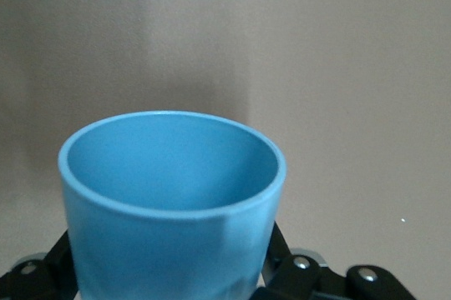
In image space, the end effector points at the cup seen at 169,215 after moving up.
